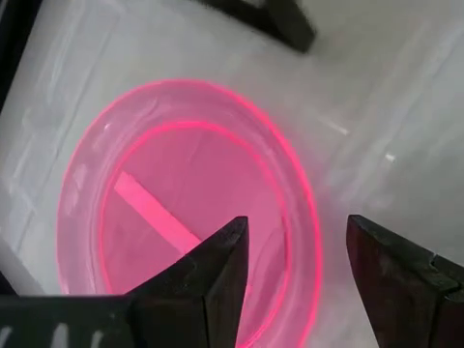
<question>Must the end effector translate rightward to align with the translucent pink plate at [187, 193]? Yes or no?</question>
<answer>no</answer>
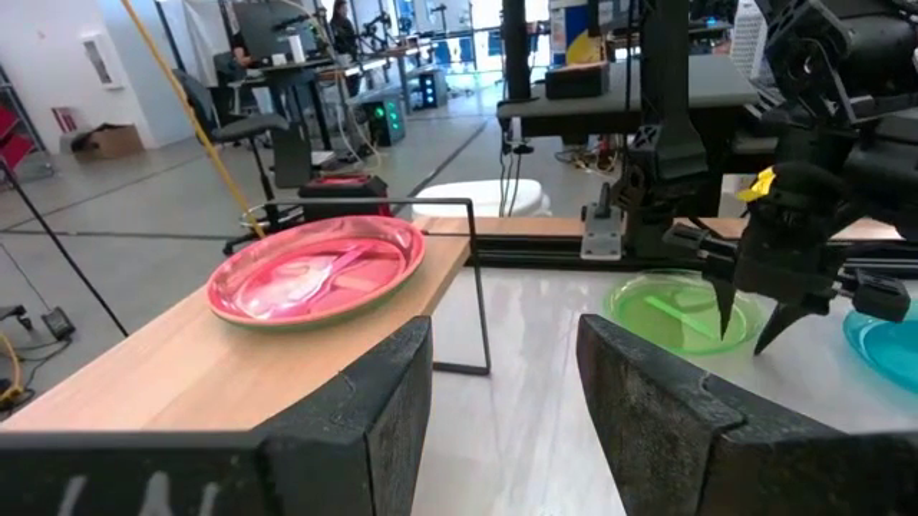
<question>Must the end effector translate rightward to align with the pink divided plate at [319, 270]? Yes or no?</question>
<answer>no</answer>
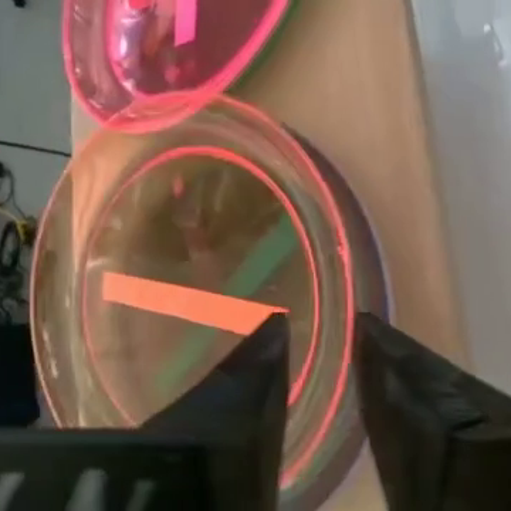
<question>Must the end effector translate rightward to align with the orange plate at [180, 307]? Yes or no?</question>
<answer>no</answer>
